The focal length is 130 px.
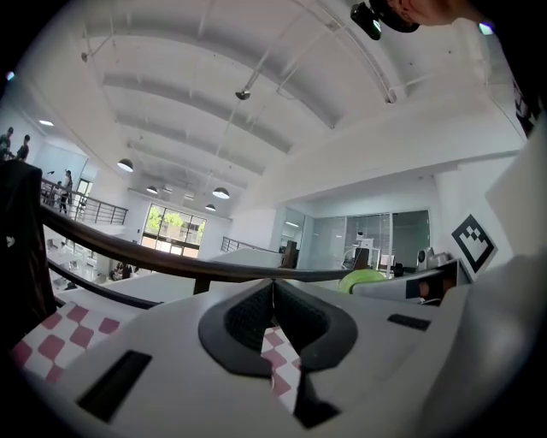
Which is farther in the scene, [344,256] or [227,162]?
[227,162]

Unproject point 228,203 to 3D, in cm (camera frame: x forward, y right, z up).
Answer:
(671.0, -237.9, 78.5)

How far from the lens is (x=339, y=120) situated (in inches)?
81.41

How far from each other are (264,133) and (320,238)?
3659 mm

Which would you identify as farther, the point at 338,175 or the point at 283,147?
the point at 283,147

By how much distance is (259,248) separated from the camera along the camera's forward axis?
384.5cm

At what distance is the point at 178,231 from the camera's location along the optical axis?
18.853 feet

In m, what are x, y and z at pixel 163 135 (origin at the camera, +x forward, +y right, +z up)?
(2.846, -3.342, 2.519)

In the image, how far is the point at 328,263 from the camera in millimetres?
3750

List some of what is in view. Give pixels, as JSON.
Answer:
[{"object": "green vegetable", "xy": [361, 278]}]

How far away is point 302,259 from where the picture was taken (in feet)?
14.074

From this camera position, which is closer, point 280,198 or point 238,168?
point 280,198

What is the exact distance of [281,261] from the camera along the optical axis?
8.341ft

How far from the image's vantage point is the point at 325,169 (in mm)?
2191

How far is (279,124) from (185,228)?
249.68 inches

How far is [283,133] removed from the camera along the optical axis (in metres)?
2.920

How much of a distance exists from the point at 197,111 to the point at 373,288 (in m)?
3.951

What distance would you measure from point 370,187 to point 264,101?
8.410 ft
